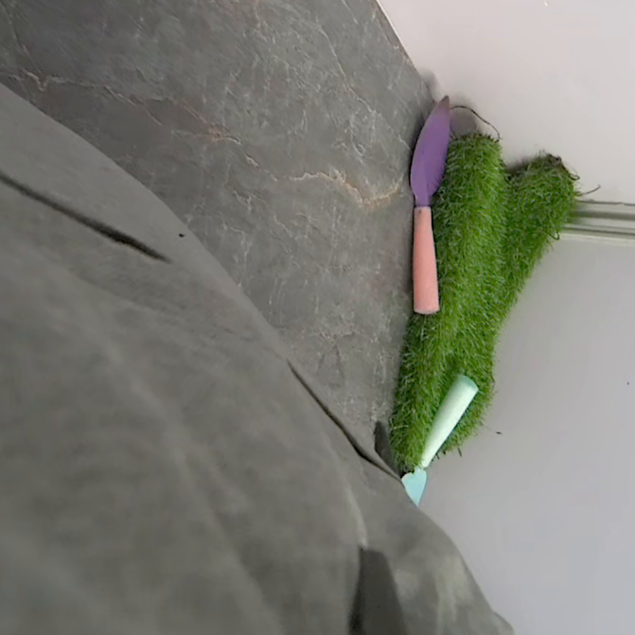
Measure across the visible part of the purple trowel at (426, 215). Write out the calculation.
Real span ~ 19.9 cm
Edges: (420, 313), (433, 108)
Apparent span = sqrt((433 - 420)**2 + (313 - 108)**2) = 205 px
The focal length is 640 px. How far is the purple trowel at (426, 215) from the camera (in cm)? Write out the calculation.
Distance = focal length * real span / apparent span = 640 * 19.9 / 205 = 62.1 cm
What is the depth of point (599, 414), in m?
0.731
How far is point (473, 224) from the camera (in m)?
0.673
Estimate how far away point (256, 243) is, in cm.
47.9
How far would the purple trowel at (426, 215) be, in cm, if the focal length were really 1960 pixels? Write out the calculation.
Distance = focal length * real span / apparent span = 1960 * 19.9 / 205 = 190.3 cm
